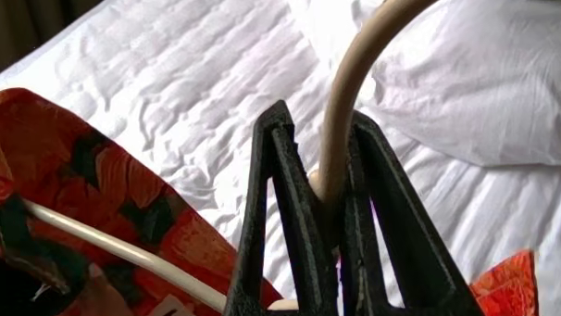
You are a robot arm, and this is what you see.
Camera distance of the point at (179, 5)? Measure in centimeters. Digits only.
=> 123.0
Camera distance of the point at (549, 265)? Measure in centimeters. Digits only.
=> 93.5
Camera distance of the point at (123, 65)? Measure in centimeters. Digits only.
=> 112.0
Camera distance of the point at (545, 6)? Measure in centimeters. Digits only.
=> 93.4
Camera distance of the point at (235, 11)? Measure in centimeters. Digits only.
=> 123.4
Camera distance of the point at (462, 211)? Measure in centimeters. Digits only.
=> 99.0
